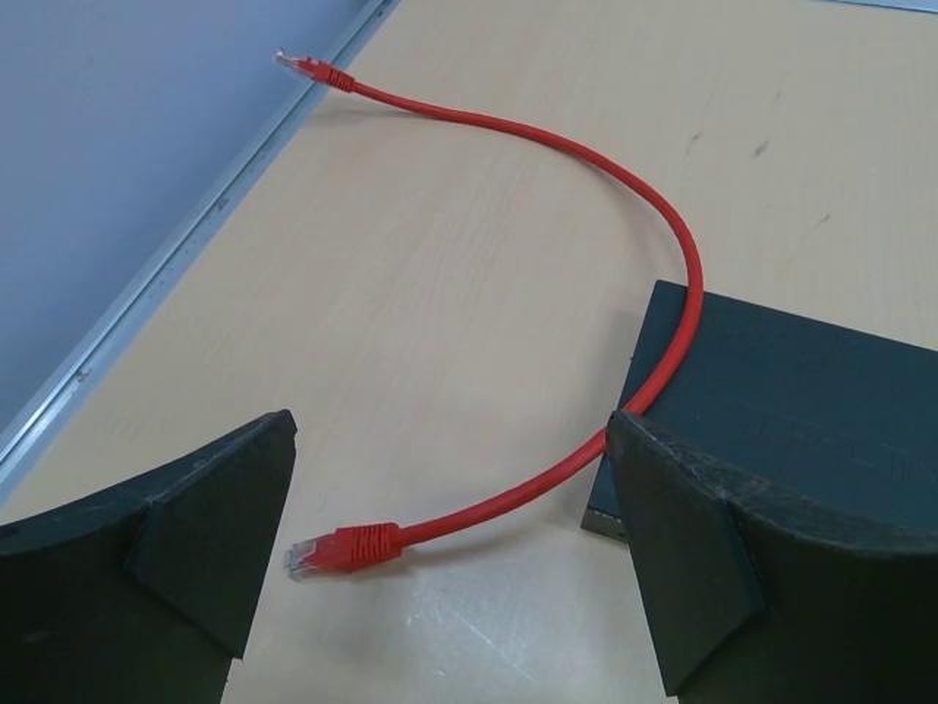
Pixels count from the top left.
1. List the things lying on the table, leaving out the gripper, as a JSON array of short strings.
["red network cable", "flat dark rectangular block"]
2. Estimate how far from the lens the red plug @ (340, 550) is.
0.20 m
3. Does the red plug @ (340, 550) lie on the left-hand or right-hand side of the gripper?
left
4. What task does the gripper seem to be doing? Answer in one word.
Grasping
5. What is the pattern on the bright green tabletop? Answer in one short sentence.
The tabletop is not bright green; it is pale beige with a faint wood grain.
